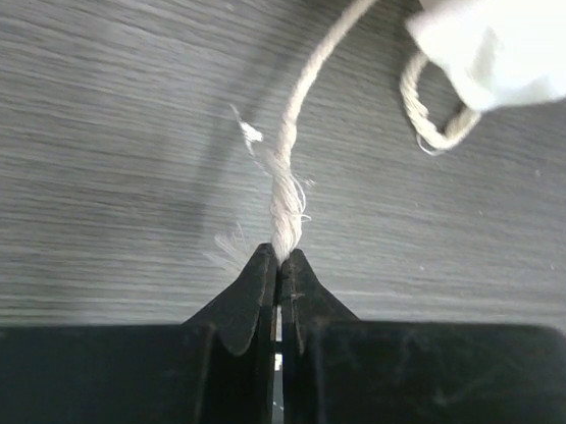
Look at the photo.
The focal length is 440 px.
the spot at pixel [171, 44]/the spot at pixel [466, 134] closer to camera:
the spot at pixel [171, 44]
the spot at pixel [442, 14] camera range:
4.8 inches
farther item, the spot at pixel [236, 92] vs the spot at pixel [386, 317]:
the spot at pixel [386, 317]
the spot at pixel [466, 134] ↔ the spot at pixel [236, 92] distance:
5.3 inches
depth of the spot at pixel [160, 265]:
7.7 inches
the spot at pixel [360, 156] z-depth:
8.7 inches
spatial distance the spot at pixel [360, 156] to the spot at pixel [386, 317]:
3.8 inches
